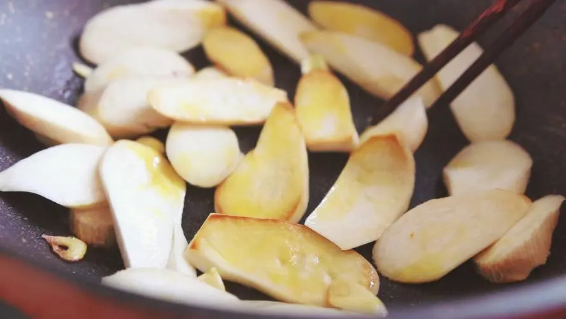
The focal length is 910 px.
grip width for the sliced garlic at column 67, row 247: 0.9 centimetres
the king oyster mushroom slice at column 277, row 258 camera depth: 34.3 centimetres
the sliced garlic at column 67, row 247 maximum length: 1.8 centimetres
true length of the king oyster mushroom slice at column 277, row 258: 7.2 centimetres
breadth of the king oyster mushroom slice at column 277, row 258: 2.8 centimetres
